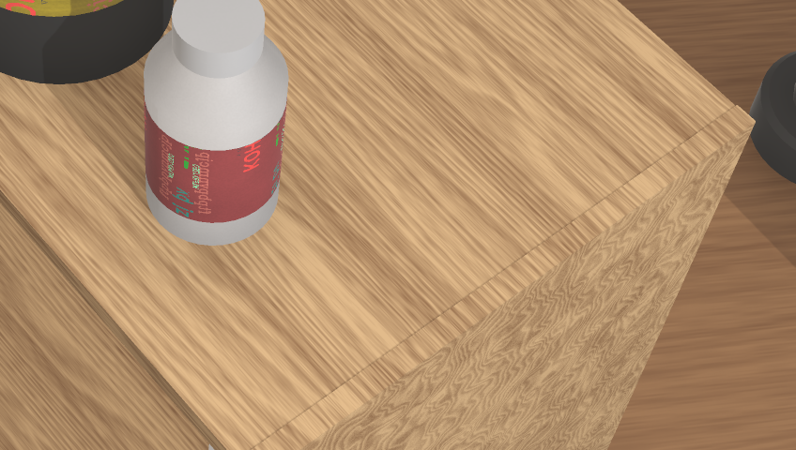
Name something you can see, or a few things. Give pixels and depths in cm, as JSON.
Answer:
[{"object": "bottle", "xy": [214, 122], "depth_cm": 59.1}]

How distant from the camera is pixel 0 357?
0.95m

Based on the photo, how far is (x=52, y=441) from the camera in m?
0.93

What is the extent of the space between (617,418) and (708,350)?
122mm

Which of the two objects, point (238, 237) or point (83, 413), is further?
point (83, 413)

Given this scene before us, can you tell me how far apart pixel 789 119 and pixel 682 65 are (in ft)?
1.20

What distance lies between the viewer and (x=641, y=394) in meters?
0.99

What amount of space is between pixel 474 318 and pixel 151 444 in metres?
0.34

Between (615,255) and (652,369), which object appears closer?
(615,255)

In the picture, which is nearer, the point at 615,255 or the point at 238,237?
the point at 238,237

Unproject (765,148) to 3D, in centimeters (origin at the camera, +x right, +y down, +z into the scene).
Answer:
(22.0, -4.6, 108.0)

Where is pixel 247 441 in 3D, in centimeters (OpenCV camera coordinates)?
(-5.1, 7.3, 60.9)

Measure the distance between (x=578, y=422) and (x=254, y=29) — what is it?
34.7 centimetres

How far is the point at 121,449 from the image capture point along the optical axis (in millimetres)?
929

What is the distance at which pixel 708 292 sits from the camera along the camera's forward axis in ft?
3.39

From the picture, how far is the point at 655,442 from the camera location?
97.6 centimetres

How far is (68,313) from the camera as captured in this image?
3.183 feet

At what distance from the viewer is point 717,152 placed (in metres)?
0.70
